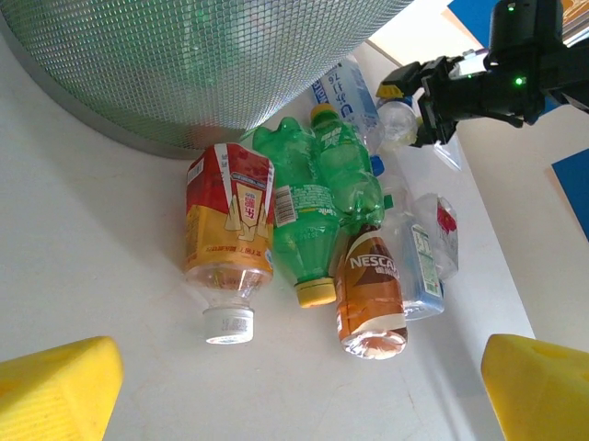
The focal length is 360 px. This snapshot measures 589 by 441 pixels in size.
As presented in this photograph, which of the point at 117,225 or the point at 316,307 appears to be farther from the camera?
the point at 316,307

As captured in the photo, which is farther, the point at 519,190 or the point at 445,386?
the point at 519,190

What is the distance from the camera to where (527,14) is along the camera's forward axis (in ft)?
1.230

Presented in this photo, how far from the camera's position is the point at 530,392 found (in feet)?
0.249

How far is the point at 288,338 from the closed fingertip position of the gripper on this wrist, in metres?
0.206

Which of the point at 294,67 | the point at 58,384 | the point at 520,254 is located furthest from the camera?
the point at 520,254

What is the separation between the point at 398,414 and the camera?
13.30 inches

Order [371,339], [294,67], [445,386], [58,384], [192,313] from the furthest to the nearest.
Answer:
[445,386]
[371,339]
[192,313]
[294,67]
[58,384]

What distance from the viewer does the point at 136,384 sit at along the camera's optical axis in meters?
0.207

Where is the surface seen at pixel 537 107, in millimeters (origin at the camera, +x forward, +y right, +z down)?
(387, 261, -121)

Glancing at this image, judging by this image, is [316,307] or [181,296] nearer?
[181,296]

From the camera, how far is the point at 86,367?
0.267ft

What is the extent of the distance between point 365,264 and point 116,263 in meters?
0.198

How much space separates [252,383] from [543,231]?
2.372 ft

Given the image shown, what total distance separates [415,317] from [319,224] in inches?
7.30

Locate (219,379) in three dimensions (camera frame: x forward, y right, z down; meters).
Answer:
(0.240, -0.050, 0.107)

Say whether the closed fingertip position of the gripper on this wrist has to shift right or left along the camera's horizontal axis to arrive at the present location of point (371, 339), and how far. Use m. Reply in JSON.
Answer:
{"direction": "right", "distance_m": 0.060}

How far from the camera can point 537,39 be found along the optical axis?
369 millimetres

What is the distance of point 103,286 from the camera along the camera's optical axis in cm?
21.6

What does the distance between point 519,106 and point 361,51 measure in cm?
32.7

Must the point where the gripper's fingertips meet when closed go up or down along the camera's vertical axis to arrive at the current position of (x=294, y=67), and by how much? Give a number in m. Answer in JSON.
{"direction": "up", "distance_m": 0.128}

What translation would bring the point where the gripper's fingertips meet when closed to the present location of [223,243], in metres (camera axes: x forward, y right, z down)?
(0.130, -0.046, -0.021)

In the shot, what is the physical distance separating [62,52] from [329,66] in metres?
0.165

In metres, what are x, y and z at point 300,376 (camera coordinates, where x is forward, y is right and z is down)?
(0.284, 0.004, 0.123)

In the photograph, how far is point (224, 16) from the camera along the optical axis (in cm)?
17.5

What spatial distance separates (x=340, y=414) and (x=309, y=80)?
0.261m

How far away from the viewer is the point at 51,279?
20.0 cm
